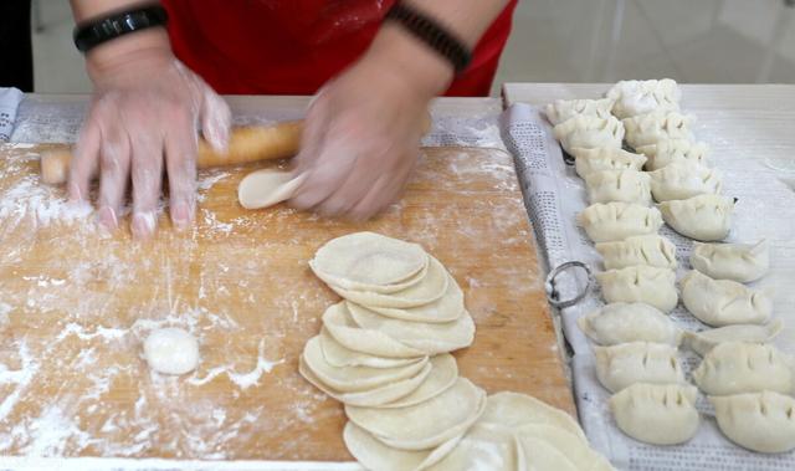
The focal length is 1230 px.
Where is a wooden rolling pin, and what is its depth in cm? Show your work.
Position in the image: (208, 158)
Edge pixels: (41, 170), (299, 138)
Size in pixels = √((299 - 41)² + (170 - 138)²) = 260 px
Actual size ≈ 20.5 cm
Depth = focal length × actual size / size in pixels = 1230 × 20.5 / 260 = 97.0 cm
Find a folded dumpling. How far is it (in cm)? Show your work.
Position in the image: (629, 324)
Edge pixels: (576, 322), (681, 331)
Size in pixels = √((681 - 576)² + (331 - 322)²) = 105 px
Actual size ≈ 7.3 cm
Depth = focal length × actual size / size in pixels = 1230 × 7.3 / 105 = 85.5 cm
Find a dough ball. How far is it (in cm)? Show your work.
Position in the image: (172, 351)
Edge pixels: (144, 346), (198, 357)
Size in pixels = √((198 - 144)² + (357 - 346)²) = 55 px
Actual size ≈ 3.5 cm
Depth = focal length × actual size / size in pixels = 1230 × 3.5 / 55 = 78.3 cm
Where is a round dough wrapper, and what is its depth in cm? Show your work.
Position in the image: (424, 418)
Edge pixels: (354, 423), (485, 405)
Size in pixels = √((485 - 354)² + (423 - 405)²) = 132 px
Actual size ≈ 8.1 cm
Depth = focal length × actual size / size in pixels = 1230 × 8.1 / 132 = 75.5 cm
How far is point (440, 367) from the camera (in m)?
0.799
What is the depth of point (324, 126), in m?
0.924
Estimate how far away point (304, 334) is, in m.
0.827
